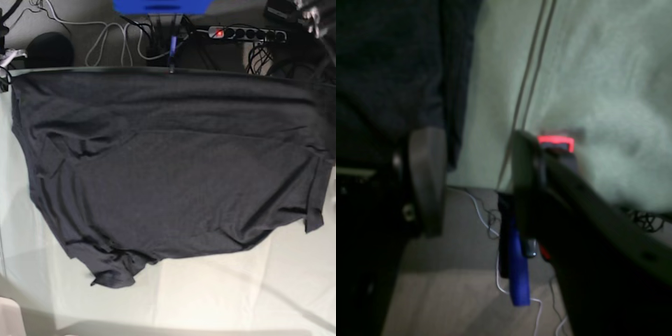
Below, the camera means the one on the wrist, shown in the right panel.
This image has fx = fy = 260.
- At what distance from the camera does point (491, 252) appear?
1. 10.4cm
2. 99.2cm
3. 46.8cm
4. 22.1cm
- 2
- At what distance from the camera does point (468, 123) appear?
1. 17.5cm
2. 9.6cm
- 1
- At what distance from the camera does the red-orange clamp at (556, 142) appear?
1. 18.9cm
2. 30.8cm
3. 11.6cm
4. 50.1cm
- 1
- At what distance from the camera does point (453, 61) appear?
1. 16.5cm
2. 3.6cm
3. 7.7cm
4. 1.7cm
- 1
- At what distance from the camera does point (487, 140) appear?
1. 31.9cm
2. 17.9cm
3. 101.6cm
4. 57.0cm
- 2
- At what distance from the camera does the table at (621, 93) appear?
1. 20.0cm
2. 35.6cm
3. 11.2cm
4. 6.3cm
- 1
